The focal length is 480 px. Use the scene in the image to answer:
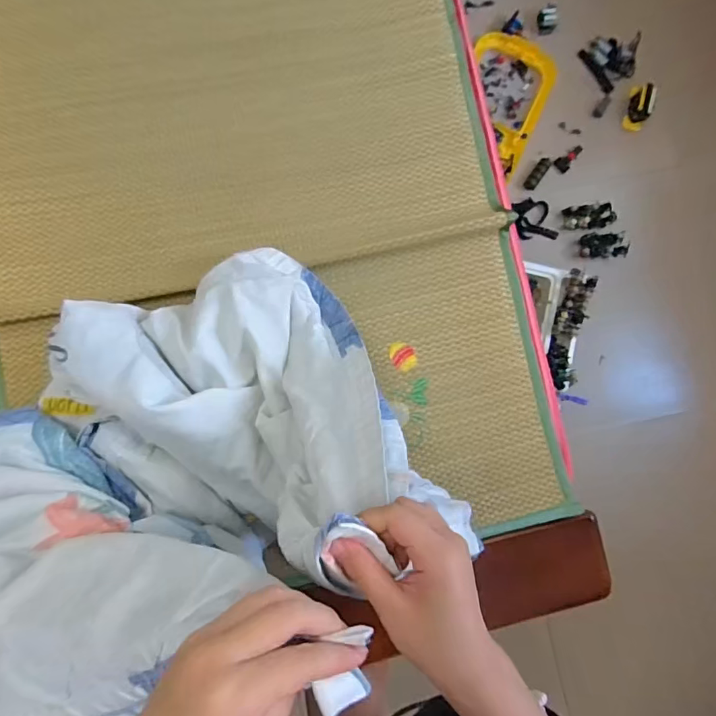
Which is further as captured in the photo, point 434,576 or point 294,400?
point 294,400

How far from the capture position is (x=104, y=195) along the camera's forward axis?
0.67 m

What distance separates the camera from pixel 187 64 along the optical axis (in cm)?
71.5

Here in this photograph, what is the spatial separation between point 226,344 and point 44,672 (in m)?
0.34

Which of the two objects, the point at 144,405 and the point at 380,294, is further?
the point at 380,294

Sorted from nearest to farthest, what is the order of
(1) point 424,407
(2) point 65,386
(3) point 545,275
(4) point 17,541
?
(4) point 17,541, (2) point 65,386, (1) point 424,407, (3) point 545,275

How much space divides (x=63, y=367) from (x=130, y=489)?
0.16 meters

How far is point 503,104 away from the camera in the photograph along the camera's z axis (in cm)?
116.3

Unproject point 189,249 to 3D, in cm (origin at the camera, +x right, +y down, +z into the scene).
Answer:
(-23.3, -14.9, 66.5)

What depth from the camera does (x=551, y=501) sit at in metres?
0.66

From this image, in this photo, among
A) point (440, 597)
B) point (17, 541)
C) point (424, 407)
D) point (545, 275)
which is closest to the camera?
point (440, 597)

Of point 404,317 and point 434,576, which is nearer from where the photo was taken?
point 434,576

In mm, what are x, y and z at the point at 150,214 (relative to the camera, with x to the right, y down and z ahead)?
(-288, -198, 667)

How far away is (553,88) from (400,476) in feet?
3.80

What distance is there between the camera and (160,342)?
56.8cm

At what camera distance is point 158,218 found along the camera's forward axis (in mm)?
667

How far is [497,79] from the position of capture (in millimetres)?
1166

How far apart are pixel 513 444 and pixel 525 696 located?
0.41 meters

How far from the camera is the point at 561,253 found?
114.6 cm

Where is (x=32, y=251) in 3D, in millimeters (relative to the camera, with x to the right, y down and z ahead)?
(-442, -145, 654)

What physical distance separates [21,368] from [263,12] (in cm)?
62.2

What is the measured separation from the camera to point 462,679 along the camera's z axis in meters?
0.26

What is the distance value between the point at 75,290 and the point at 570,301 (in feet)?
3.12
